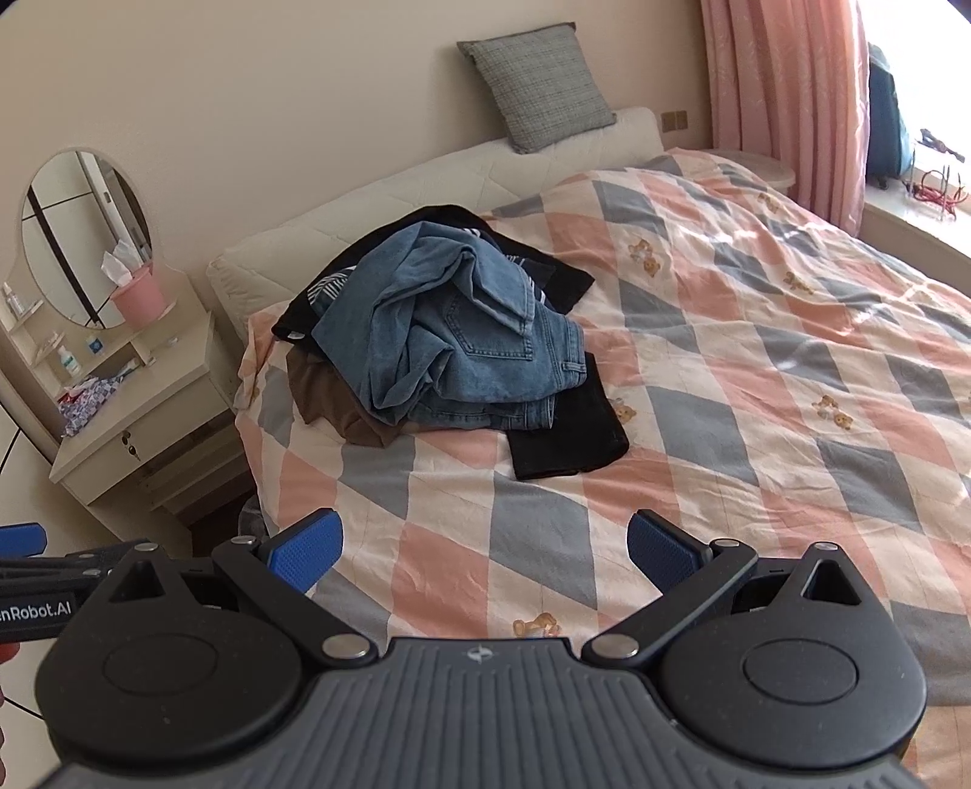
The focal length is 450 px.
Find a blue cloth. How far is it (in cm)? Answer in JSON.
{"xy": [440, 332], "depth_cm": 63.2}
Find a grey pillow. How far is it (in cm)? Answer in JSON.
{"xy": [547, 97], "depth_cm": 103.4}
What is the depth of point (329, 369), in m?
0.739
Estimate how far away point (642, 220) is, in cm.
81.0
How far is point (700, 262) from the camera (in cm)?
79.9
